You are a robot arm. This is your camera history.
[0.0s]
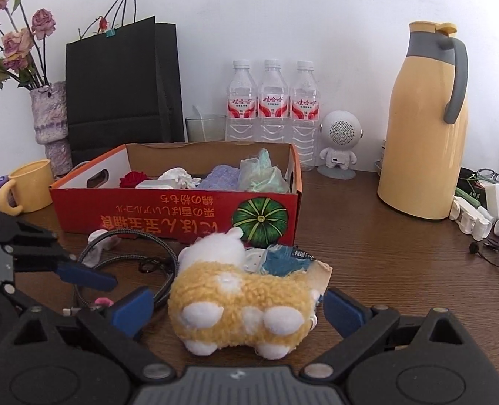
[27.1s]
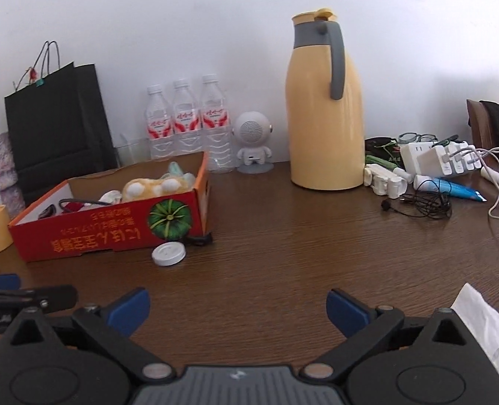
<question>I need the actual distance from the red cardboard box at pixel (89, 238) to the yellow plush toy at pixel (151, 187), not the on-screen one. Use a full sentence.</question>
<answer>Going straight from the red cardboard box at pixel (89, 238) to the yellow plush toy at pixel (151, 187) covers 4.5 inches.</answer>
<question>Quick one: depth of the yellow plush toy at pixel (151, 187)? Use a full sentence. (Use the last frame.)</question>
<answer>In camera coordinates, the yellow plush toy at pixel (151, 187) has a depth of 14.2 inches.</answer>
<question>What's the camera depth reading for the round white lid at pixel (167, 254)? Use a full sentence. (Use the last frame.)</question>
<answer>The camera's distance to the round white lid at pixel (167, 254) comes out to 12.3 inches.</answer>
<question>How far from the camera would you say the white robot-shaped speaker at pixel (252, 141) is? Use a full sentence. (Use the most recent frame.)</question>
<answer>The white robot-shaped speaker at pixel (252, 141) is at a depth of 22.7 inches.</answer>
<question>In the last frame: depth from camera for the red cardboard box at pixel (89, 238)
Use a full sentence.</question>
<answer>The red cardboard box at pixel (89, 238) is at a depth of 13.0 inches.</answer>
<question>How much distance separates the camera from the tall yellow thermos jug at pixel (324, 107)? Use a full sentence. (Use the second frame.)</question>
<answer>The distance from the camera to the tall yellow thermos jug at pixel (324, 107) is 16.0 inches.</answer>
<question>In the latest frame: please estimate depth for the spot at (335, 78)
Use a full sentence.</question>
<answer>Measured from the camera, the spot at (335, 78) is 14.1 inches away.</answer>
